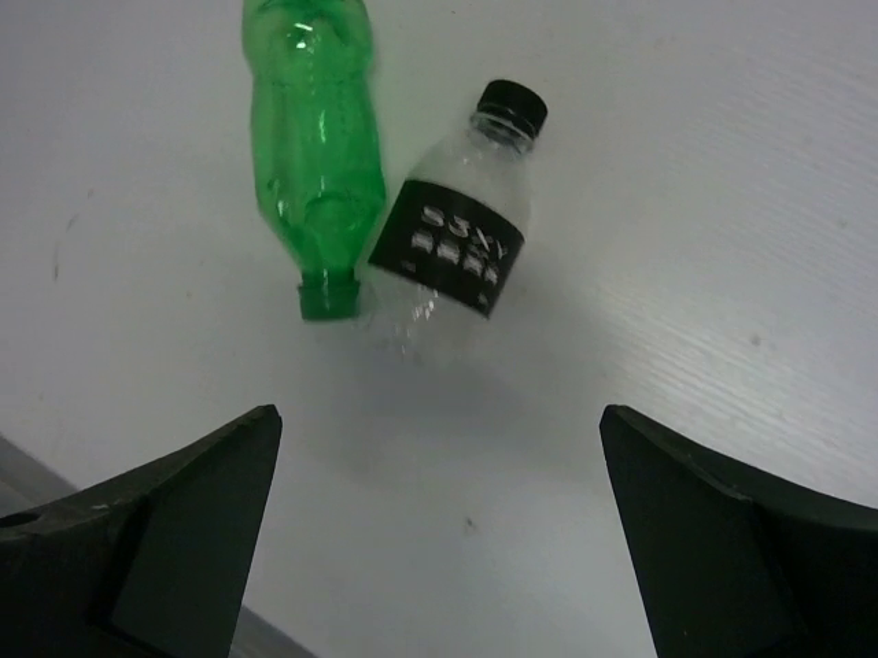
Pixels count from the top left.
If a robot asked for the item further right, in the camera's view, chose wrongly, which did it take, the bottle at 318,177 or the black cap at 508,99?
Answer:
the bottle
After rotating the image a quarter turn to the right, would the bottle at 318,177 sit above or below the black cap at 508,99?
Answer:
above
